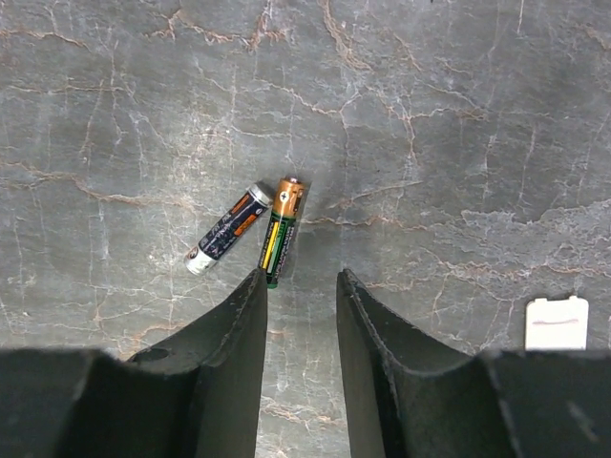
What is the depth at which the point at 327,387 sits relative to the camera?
0.176 m

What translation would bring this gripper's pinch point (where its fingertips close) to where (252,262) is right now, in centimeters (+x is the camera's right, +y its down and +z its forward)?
(-2.0, -0.4, 1.6)

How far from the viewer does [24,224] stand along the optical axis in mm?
165

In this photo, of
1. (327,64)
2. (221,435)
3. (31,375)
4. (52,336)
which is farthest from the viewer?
(52,336)

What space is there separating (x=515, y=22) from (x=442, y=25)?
25 mm

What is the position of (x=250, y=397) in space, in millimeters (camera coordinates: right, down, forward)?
(-14, 42, 102)

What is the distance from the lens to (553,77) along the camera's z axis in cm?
14.7

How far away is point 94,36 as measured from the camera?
150 millimetres

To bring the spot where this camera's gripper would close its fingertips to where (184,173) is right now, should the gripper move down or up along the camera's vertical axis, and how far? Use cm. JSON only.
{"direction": "up", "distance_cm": 3.9}

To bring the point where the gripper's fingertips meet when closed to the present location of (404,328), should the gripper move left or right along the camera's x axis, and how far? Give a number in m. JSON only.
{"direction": "right", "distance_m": 0.023}

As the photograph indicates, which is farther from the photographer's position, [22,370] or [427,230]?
[427,230]

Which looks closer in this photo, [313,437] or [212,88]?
[212,88]

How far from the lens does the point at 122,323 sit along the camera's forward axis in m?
0.173

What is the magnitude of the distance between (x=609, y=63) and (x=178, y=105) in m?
0.157

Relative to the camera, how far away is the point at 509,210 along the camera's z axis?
0.518 feet

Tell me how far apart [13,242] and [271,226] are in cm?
10.7

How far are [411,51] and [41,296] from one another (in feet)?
0.579

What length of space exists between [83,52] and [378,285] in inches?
5.60

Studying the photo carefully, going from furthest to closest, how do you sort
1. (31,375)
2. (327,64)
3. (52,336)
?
(52,336) > (327,64) > (31,375)

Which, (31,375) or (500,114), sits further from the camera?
(500,114)

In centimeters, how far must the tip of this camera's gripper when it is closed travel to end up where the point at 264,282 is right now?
1.9

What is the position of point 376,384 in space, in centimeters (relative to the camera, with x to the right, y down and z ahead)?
(1.1, 2.5, 6.6)

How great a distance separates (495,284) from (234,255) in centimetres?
10.5

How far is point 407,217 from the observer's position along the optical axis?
0.523ft

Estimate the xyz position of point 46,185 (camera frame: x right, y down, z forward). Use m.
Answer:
(-0.102, -0.017, 0.162)

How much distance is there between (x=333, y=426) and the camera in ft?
0.590

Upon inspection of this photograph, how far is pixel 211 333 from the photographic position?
0.290ft
